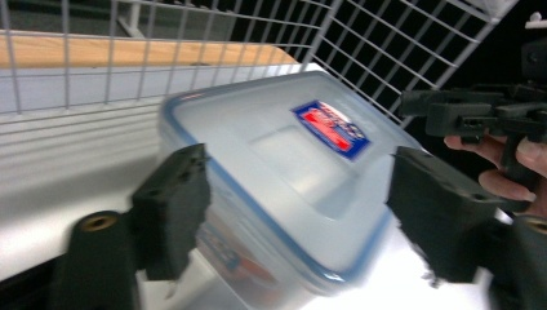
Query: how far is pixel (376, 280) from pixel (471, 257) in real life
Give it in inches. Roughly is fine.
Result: 7 in
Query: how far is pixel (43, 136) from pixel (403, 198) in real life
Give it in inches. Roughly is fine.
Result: 8 in
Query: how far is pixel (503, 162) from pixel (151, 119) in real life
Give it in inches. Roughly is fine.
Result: 12 in
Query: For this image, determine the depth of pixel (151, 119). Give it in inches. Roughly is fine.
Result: 9 in
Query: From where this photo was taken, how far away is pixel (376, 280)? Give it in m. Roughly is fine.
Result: 0.22 m
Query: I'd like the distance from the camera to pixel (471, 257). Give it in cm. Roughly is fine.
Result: 7 cm
